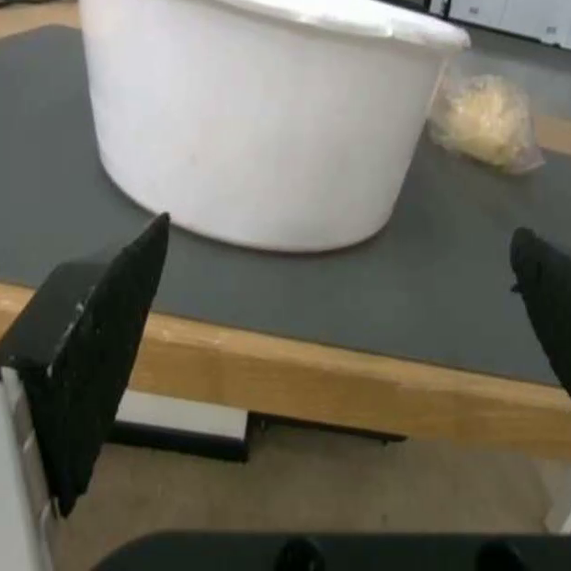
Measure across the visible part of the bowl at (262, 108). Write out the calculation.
Physical size ≈ 17.2 cm
Endpoints: (84, 54), (412, 155)
Apparent size = √((412 - 84)² + (155 - 54)²) = 343 px
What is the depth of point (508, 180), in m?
0.408
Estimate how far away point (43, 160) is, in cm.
24.8
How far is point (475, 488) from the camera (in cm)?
119.4
